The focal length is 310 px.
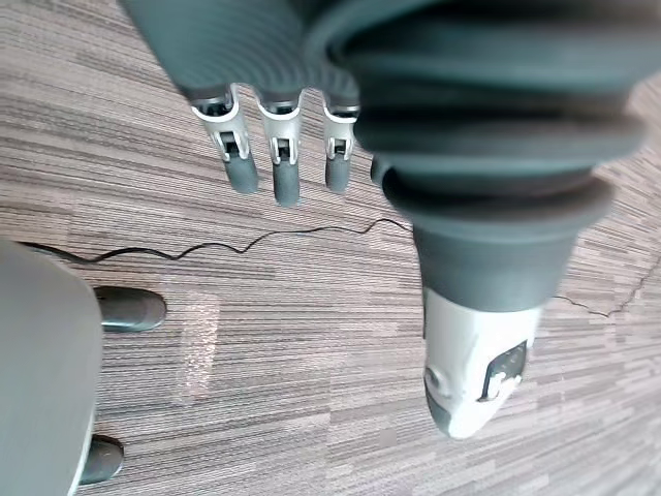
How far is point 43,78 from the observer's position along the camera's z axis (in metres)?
0.471

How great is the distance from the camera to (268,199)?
2.073 ft

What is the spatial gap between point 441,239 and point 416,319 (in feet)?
2.618

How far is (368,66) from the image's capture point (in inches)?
2.41

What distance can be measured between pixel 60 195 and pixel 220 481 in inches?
21.80

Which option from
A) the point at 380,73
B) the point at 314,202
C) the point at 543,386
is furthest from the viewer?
the point at 543,386

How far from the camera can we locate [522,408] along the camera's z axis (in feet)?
3.394

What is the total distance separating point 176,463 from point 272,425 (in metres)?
0.172

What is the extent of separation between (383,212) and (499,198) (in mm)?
740

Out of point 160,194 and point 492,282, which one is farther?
point 160,194

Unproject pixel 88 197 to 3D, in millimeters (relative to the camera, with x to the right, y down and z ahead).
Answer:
(-392, -91, 490)

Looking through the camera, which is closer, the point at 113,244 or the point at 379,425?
the point at 113,244

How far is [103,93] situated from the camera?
506mm

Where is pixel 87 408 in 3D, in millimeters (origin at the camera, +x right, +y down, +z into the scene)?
(-122, 74, 151)

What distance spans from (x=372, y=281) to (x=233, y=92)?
26.51 inches

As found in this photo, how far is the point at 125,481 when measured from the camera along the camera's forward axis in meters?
0.492

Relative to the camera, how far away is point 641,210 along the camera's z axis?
1648 millimetres

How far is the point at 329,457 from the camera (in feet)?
2.244

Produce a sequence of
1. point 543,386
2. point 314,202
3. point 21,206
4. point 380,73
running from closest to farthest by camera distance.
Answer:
1. point 380,73
2. point 21,206
3. point 314,202
4. point 543,386

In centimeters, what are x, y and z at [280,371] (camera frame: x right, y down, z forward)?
(-11.9, 23.7, 63.9)

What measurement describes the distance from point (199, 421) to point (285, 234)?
382 mm

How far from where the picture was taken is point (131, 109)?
52.3cm

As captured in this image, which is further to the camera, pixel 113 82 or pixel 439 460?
pixel 439 460
